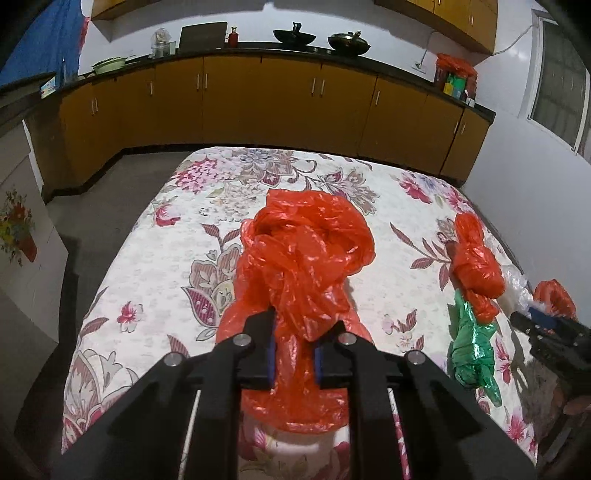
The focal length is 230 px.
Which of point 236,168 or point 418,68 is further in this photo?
point 418,68

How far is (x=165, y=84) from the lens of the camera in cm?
107.6

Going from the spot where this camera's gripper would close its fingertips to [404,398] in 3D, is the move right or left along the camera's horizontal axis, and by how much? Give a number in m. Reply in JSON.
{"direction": "right", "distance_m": 0.037}

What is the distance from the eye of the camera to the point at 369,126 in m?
1.386

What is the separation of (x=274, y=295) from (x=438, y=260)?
22.0 centimetres

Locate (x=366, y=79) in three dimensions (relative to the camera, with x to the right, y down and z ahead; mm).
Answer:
(475, -1053, 1146)

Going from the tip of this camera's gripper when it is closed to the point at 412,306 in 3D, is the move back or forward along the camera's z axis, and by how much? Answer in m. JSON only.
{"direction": "forward", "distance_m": 0.049}

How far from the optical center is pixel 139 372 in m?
0.109

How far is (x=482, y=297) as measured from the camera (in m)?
0.162

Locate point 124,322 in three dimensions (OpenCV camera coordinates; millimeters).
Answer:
(-132, 63, 132)

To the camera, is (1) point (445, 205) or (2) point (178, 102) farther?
(2) point (178, 102)

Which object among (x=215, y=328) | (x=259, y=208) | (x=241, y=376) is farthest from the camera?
(x=259, y=208)

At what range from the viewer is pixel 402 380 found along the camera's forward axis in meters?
0.060

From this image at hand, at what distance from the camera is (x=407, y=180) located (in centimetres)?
36.1

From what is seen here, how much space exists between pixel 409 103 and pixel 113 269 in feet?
5.778

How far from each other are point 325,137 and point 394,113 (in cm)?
54.0

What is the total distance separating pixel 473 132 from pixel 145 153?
270.5 cm

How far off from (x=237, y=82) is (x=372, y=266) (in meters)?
1.467

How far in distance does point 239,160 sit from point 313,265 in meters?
0.287

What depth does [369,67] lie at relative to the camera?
3.557 ft

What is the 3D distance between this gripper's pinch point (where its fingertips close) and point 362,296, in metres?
0.080

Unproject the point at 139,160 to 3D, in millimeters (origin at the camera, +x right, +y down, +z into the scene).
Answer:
(-1167, -610, 1342)

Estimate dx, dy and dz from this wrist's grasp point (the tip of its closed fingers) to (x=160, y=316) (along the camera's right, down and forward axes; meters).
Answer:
(-0.101, 0.023, 0.014)

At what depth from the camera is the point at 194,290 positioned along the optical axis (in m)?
0.167

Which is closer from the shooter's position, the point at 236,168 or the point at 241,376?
the point at 241,376

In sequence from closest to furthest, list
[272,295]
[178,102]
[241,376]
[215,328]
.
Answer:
[241,376] < [272,295] < [215,328] < [178,102]

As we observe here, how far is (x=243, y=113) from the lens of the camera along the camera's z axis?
1314mm
